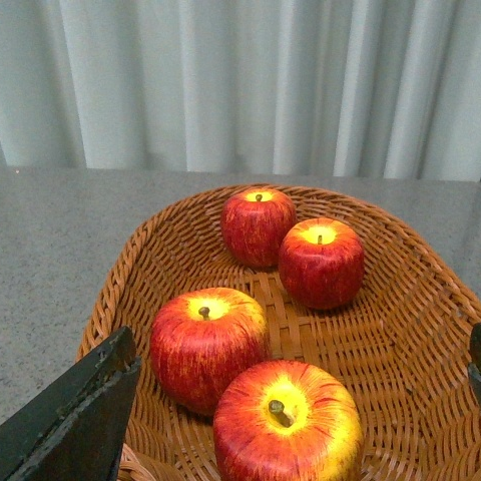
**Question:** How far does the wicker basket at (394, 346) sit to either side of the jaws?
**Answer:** Right 4 in

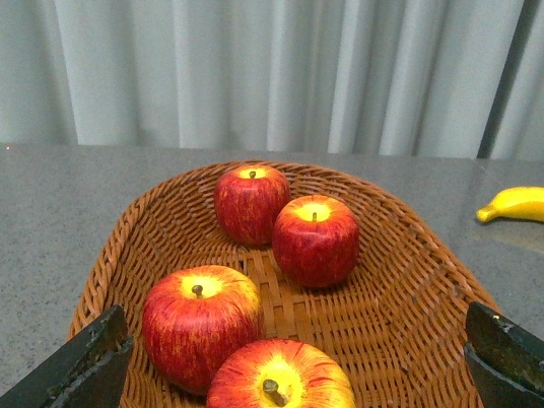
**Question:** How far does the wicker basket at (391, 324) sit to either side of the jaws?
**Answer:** Right 4 in

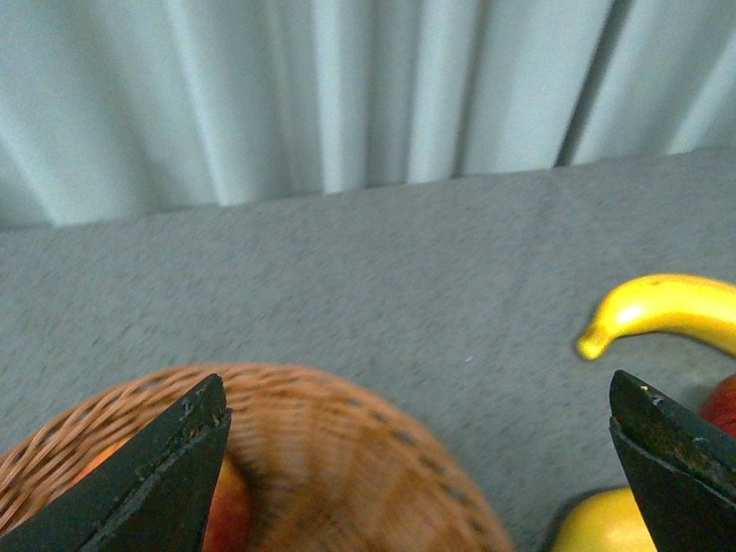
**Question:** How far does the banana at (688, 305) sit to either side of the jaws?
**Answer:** Right 8 in

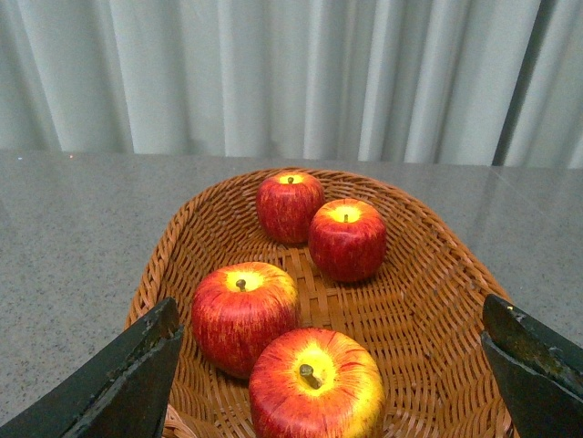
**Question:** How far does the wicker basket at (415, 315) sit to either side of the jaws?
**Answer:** Right 4 in

